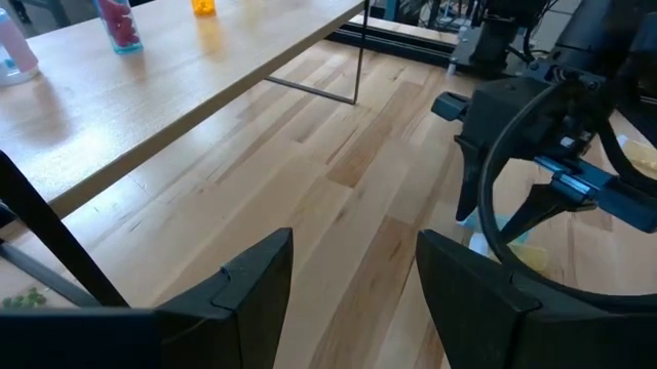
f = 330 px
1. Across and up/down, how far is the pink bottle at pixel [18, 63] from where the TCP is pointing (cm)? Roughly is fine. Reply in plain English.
Shift it 22 centimeters to the left and 6 centimeters up.
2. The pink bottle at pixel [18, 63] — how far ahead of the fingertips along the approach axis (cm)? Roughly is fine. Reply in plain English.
I'd say 14 centimeters.
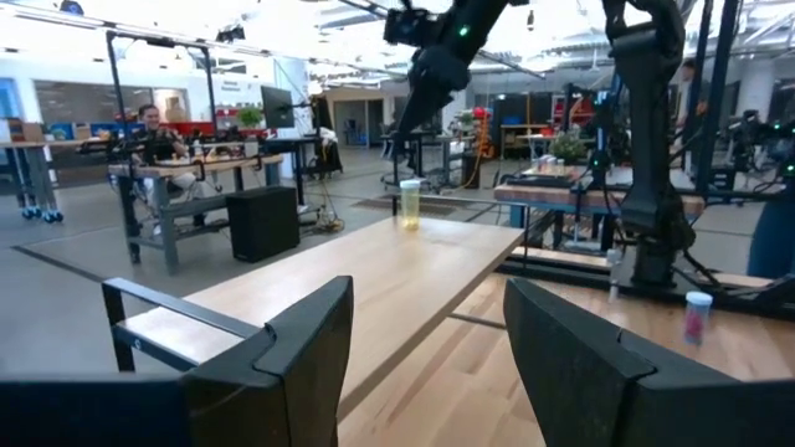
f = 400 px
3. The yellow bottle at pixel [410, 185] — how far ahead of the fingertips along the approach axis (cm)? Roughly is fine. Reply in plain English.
I'd say 41 centimeters.
